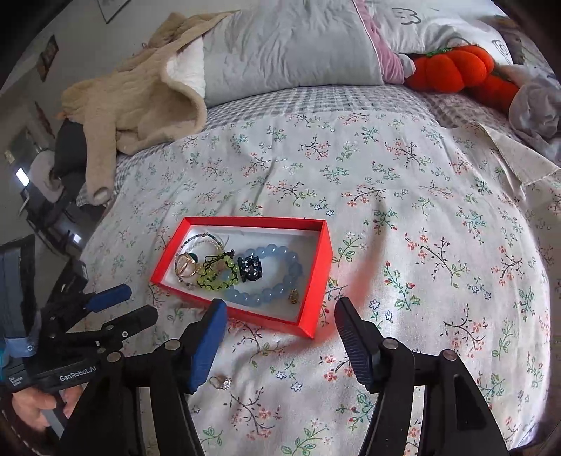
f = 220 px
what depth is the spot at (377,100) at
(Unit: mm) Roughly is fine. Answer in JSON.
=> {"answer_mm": 379}
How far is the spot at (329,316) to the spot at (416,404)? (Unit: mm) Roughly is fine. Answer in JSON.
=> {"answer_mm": 123}
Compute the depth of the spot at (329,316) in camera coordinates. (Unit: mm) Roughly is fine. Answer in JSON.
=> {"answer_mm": 194}
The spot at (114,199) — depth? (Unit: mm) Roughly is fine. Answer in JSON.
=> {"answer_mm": 628}
